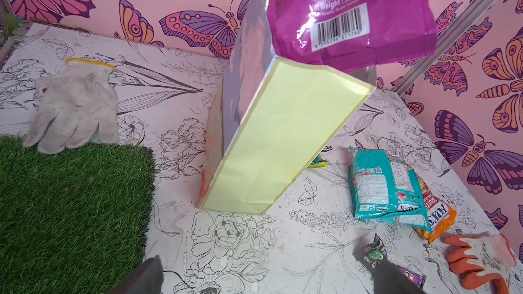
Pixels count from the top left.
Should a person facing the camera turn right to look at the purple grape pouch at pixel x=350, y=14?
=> no
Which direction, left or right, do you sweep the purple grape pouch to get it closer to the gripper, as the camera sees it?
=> left
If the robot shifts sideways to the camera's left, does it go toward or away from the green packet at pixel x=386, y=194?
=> away from
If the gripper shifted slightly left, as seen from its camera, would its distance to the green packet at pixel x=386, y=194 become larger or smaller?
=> larger
